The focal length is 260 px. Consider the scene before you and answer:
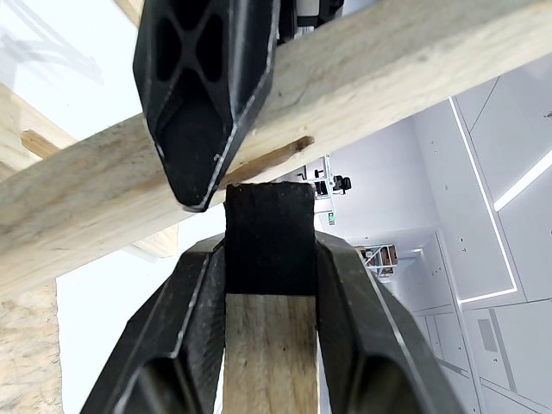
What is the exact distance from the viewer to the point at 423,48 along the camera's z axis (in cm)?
6.7

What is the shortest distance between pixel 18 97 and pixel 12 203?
98 mm

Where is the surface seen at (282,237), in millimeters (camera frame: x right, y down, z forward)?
(3, 5, 85)

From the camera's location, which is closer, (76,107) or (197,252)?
(197,252)

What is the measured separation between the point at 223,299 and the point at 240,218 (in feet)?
0.086

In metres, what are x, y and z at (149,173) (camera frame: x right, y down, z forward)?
(-0.037, -0.015, 0.079)

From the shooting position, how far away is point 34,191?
0.282ft

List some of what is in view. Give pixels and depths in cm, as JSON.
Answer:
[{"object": "wooden bar", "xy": [266, 345], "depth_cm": 8.5}]

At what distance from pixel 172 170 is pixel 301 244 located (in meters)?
0.044

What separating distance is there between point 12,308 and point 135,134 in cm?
9.6

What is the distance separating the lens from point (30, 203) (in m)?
0.085

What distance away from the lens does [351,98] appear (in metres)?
0.074

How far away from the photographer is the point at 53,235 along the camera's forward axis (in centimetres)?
8.5

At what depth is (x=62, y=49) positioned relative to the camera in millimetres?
176

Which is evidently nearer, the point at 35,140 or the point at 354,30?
the point at 354,30

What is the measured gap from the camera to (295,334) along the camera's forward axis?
0.084 meters

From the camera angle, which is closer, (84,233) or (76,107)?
(84,233)

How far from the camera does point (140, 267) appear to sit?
21.0 centimetres
